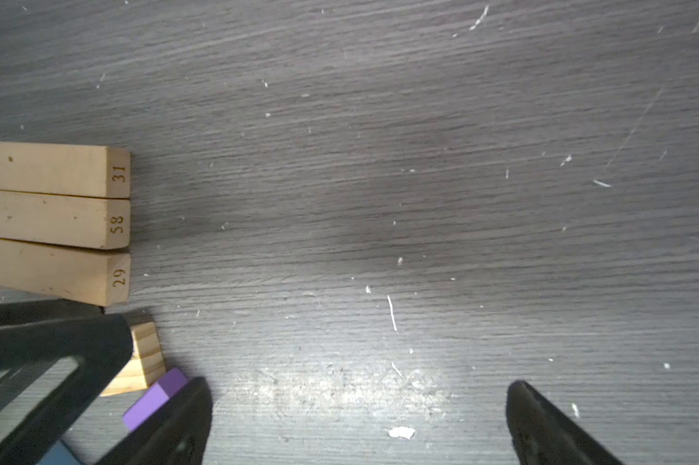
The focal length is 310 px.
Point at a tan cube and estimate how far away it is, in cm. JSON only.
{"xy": [83, 275], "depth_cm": 16.2}
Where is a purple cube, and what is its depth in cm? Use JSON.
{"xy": [172, 380], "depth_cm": 16.4}
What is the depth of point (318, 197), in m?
0.156
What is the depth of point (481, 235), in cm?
14.5
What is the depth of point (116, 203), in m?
0.164
